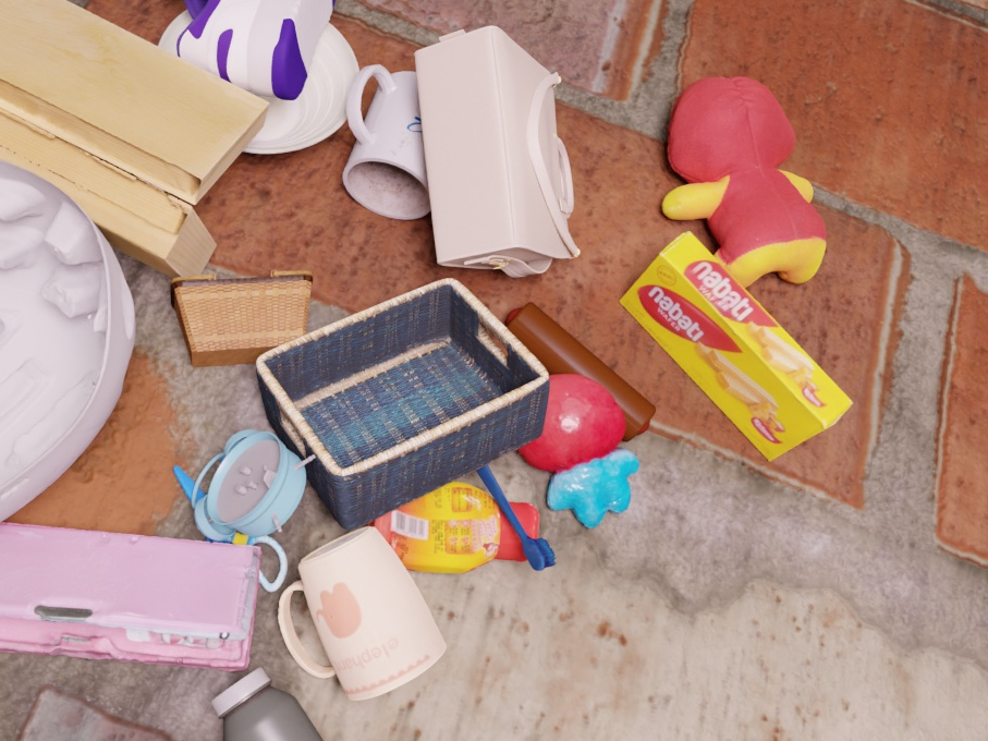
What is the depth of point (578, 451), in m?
0.799
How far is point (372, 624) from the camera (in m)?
0.689
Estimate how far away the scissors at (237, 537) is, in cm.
77.2
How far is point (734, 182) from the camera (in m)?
0.891
